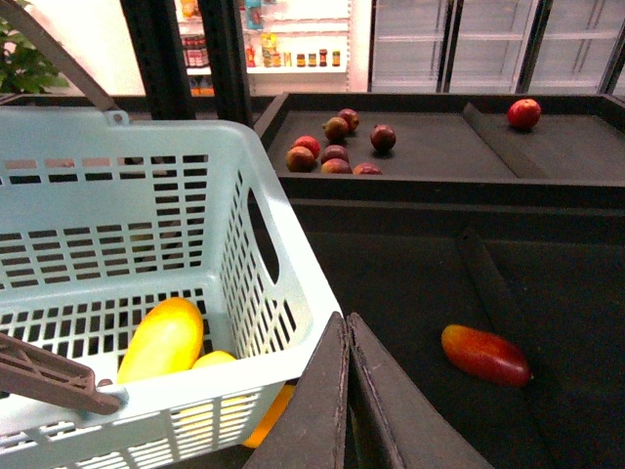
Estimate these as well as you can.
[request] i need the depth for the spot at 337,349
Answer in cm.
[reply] 8.2 centimetres
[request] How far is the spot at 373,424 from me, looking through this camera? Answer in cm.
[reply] 7.1 centimetres
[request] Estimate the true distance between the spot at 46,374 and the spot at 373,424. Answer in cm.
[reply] 15.0 centimetres
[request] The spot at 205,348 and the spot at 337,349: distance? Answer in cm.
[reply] 37.1 centimetres
